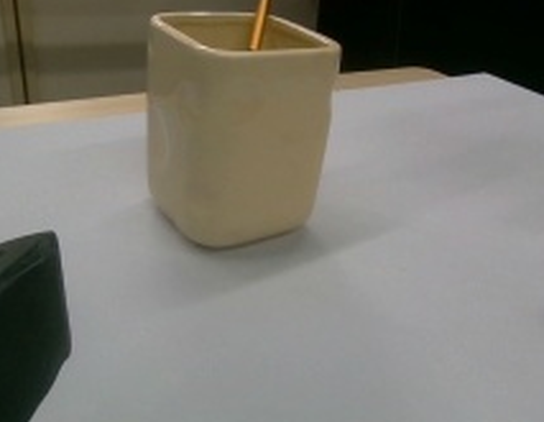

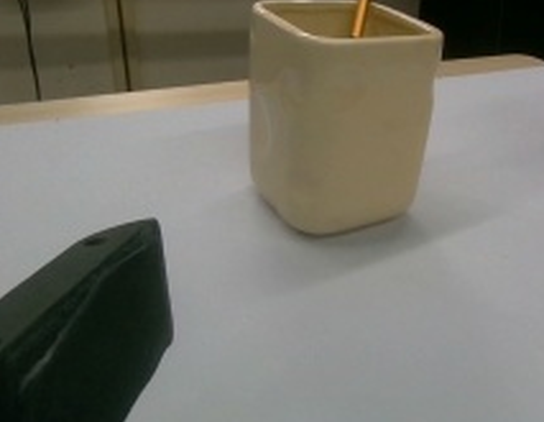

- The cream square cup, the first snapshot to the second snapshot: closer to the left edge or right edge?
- right edge
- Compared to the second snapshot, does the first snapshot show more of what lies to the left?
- no
